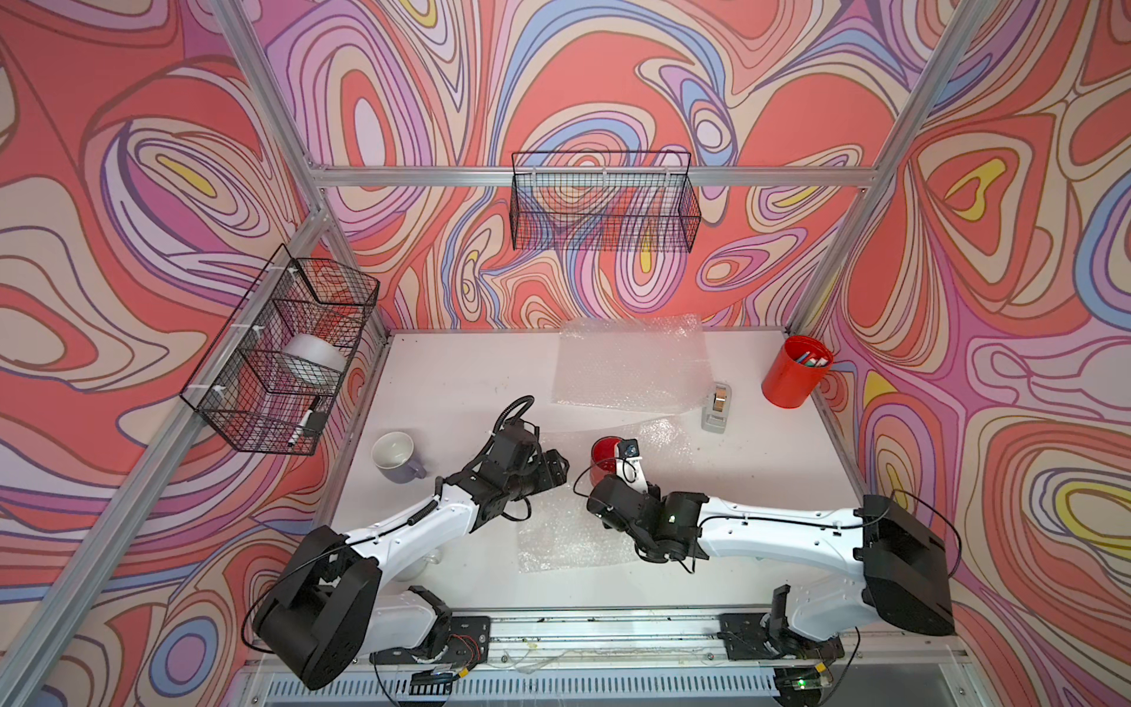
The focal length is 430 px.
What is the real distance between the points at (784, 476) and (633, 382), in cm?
39.9
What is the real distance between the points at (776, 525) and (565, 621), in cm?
46.3
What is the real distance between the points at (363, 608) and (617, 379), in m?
0.790
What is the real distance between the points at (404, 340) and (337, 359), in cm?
47.3
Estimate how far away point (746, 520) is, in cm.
51.7
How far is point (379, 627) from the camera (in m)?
0.513
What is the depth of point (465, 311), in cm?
121.3
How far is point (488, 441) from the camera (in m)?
0.689
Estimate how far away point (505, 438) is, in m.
0.666
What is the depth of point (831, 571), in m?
0.462
